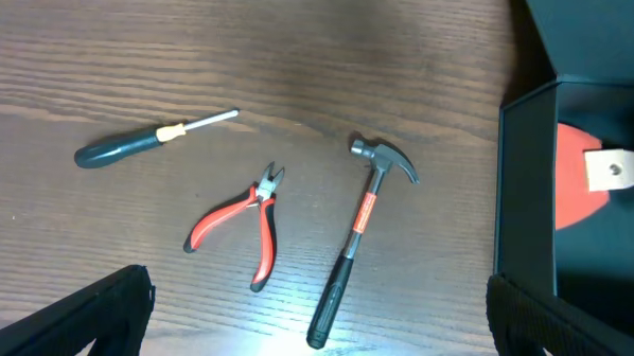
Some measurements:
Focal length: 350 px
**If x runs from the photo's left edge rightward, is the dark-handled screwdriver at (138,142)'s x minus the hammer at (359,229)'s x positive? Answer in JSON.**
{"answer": "no"}

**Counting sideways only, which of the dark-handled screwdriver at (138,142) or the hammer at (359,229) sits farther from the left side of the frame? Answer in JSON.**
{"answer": "the hammer"}

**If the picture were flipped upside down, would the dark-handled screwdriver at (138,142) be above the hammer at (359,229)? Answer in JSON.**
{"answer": "no"}

